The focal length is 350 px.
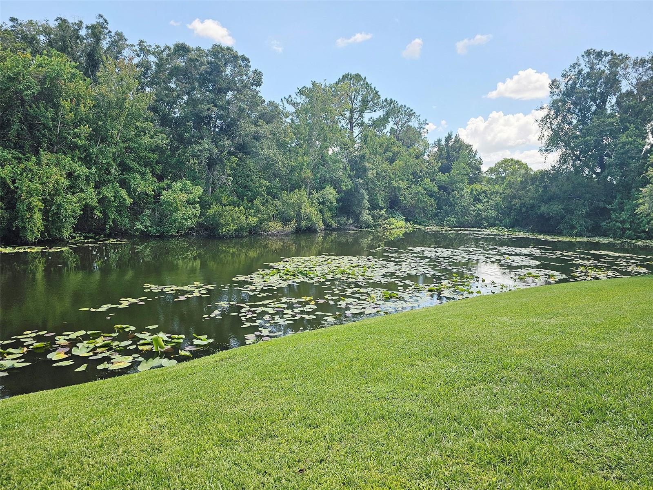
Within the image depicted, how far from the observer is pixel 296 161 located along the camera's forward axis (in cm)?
3594

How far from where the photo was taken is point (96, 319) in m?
7.90

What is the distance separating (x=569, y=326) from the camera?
5.33 meters

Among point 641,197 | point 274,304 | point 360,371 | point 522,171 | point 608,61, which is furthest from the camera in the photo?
point 522,171

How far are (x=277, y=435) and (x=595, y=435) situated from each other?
2632 mm

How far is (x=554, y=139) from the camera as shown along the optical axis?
3647cm

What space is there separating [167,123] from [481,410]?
3185 centimetres

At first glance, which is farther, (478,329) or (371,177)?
(371,177)

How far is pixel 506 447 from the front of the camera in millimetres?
2824

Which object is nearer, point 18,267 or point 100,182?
point 18,267

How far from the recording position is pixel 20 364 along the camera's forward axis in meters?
5.69

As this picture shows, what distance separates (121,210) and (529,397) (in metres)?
25.6

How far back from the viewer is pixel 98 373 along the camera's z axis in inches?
220

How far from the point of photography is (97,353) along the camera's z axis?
20.4 feet

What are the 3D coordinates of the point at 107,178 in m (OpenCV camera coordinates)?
(-13.71, -4.18, 22.11)

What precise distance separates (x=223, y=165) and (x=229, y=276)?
799 inches

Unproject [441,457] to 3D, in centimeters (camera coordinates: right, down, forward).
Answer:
(90, 166, 276)

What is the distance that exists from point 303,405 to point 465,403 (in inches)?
62.7

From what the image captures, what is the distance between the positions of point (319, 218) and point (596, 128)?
89.0ft

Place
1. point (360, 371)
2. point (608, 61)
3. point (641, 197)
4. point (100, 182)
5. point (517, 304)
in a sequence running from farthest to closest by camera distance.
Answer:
point (608, 61) > point (641, 197) > point (100, 182) > point (517, 304) > point (360, 371)

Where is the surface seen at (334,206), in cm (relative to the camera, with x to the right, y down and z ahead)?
(82, -413, 3819)

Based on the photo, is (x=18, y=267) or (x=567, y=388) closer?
(x=567, y=388)

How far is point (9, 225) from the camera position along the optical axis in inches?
690
